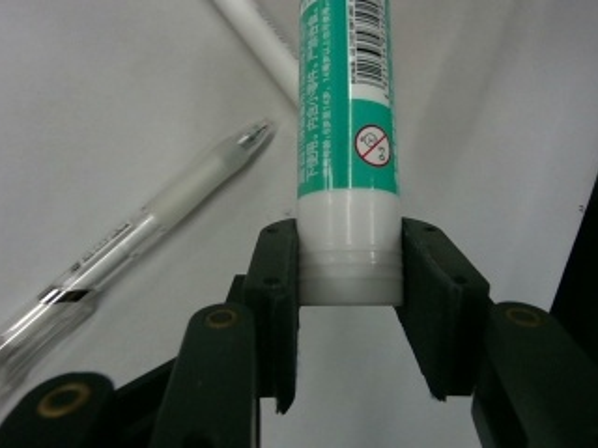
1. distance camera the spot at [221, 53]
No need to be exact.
It's about 16 cm away.
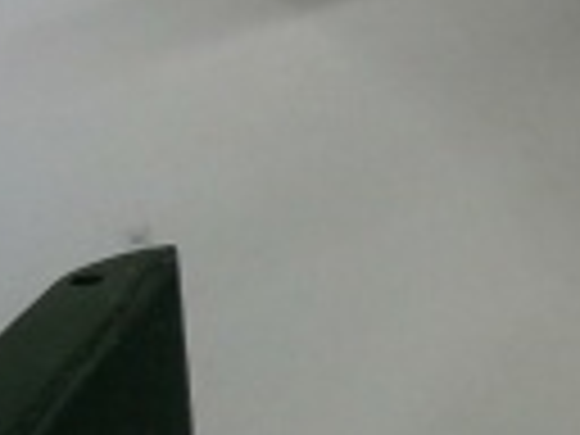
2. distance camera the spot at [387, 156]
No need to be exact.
It's about 21 cm away.
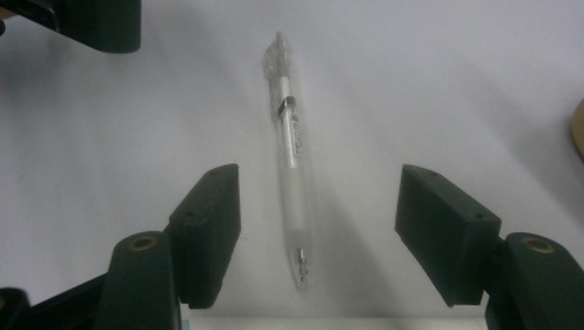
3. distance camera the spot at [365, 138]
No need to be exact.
It's about 16 cm away.
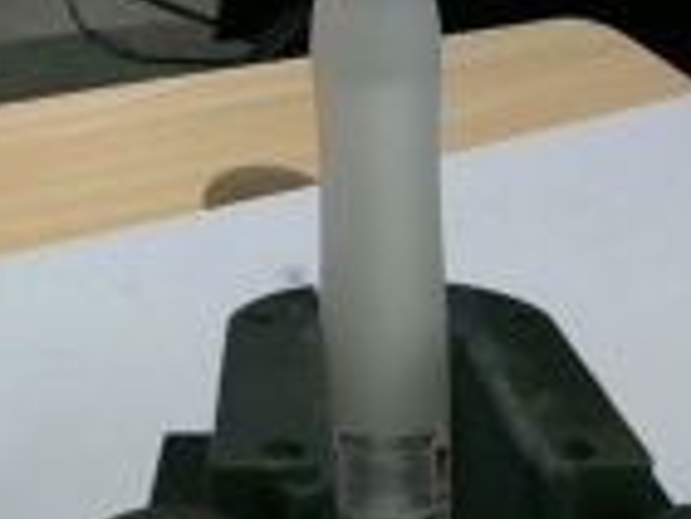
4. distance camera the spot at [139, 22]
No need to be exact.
It's about 180 cm away.
